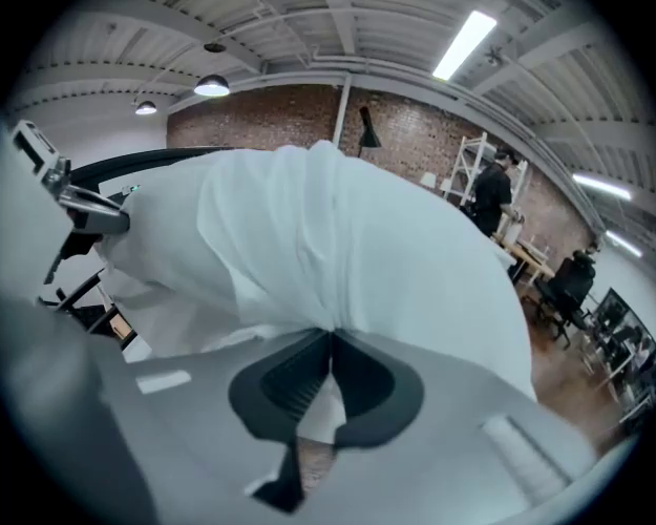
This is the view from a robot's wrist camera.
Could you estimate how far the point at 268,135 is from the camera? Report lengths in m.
2.49 meters.

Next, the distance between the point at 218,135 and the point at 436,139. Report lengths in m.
4.56 meters.

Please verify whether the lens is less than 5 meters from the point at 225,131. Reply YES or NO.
YES.

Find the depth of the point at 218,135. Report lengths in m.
2.63 meters.

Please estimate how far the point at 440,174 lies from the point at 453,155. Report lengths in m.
0.43 meters.

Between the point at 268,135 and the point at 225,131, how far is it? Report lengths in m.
1.25 meters.

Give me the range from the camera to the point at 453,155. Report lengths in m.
1.92 meters.

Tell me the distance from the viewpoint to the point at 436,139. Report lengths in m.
1.87 meters.

